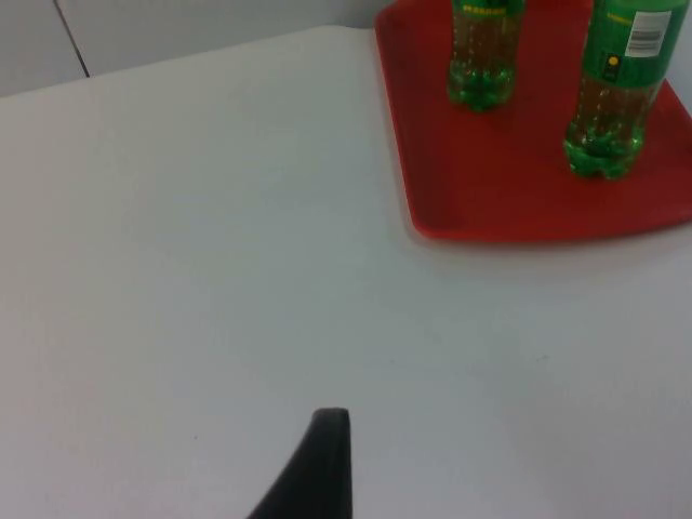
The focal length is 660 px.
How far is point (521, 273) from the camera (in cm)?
50.2
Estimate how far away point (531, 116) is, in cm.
61.5
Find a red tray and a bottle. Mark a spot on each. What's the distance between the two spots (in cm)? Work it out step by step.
Red tray: at (489, 177), depth ~ 56.6 cm
Bottle: at (633, 32), depth ~ 45.4 cm
Gap in the image plane ~ 11.0 cm
Depth gap = 56.6 - 45.4 = 11.2 cm
Straight-line distance = sqrt(gap in the image plane**2 + depth gap**2) = sqrt(11.0**2 + 11.2**2) = 15.7 cm
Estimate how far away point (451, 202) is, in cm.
55.0
